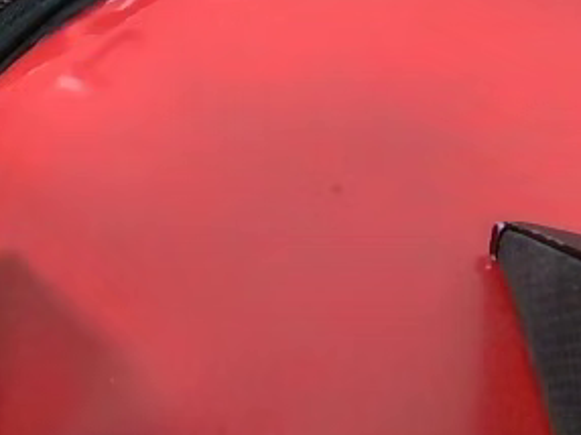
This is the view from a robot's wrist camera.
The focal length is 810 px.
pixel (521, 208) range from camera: 0.11 m.
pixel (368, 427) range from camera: 0.10 m.
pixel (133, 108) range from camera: 0.12 m.
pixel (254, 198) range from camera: 0.11 m.
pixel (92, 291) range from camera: 0.10 m.
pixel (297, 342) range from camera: 0.10 m.
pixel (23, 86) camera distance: 0.12 m.
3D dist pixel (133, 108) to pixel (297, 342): 0.04 m.
